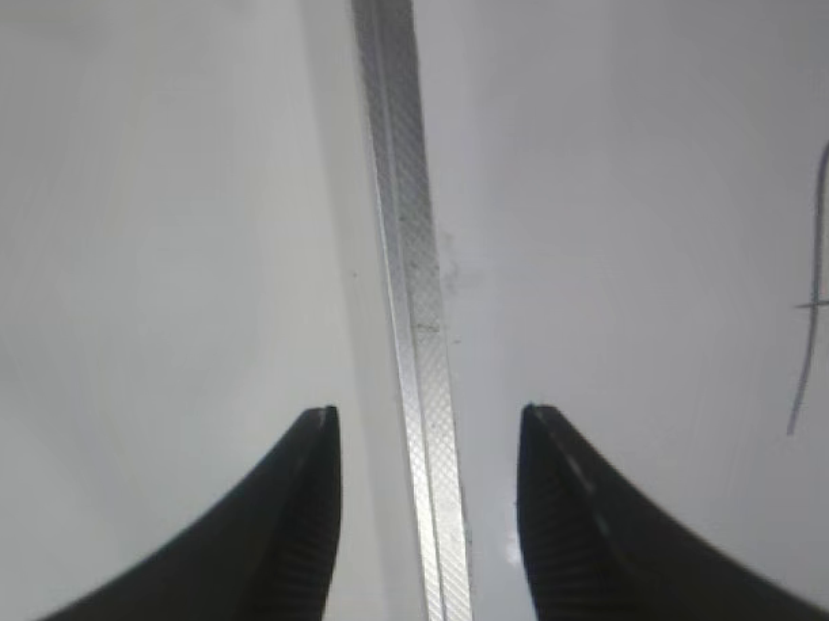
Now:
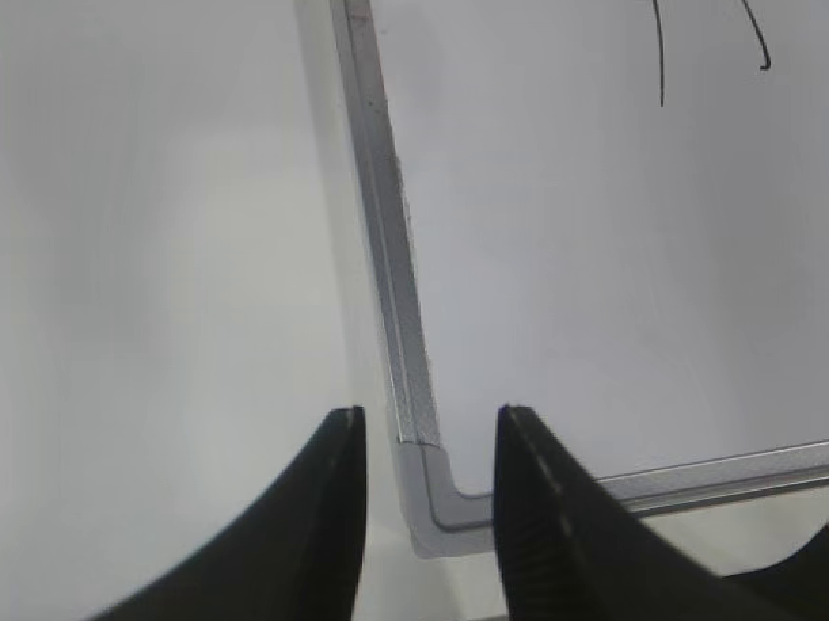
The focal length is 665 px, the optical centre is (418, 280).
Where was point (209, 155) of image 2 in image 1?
[237, 460]
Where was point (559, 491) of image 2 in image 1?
on the gripper
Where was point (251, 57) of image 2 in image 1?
[286, 350]
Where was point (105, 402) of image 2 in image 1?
out of view
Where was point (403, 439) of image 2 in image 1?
out of view
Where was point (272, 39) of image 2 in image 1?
[312, 329]
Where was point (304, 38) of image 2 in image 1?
[355, 327]
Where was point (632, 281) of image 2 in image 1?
hidden
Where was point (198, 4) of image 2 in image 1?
[213, 283]
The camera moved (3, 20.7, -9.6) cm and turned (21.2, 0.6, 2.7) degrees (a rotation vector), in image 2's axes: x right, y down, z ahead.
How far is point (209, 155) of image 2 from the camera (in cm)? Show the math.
In image 1: (237, 460)
Lens distortion: small
Corrected for the turn = (237, 460) rotated by (-21.2, -0.6, -2.7) degrees = (209, 782)
Shift in y = 782 - 155 = 627 px
Pixels from centre = 782 - 280 = 502 px
Depth = (focal length · move down - pixels from centre · move ahead) / shift = (665 · 20.7 - 502 · (-9.6)) / 627 = (13765.5 - (-4819.2)) / 627 = 18584.7 / 627 = 29.6 cm
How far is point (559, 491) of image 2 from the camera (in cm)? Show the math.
In image 1: it moves with the camera, so can't triangulate
Depth by eye ≈ 8.7 cm
